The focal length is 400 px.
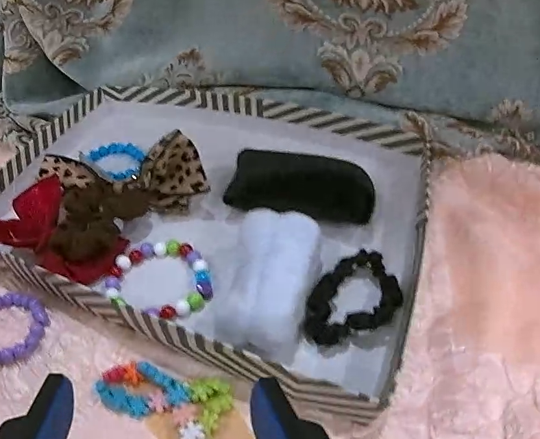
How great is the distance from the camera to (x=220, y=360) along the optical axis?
18.5 cm

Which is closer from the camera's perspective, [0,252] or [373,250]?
[0,252]

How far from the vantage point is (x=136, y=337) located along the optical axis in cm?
21.2

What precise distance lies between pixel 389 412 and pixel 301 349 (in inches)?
2.39

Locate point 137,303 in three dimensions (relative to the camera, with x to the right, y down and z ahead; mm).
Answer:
(-80, 51, 228)

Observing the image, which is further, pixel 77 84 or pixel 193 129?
pixel 77 84

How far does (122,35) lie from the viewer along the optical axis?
0.38m

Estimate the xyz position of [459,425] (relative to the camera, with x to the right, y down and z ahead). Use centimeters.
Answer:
(11.0, 10.1, 17.8)

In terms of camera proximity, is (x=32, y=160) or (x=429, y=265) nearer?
(x=429, y=265)

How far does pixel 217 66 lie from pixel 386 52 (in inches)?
6.47

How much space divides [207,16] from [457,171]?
27.2cm

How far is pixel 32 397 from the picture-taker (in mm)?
175

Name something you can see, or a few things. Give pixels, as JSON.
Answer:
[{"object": "bedspread", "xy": [532, 358]}, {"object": "small bead ring", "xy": [111, 156]}]

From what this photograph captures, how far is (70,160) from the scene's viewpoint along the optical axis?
0.929ft

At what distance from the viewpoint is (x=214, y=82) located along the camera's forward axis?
0.38 metres

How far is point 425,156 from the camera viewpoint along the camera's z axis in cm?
29.6

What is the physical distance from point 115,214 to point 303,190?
128 mm

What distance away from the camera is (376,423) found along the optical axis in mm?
181
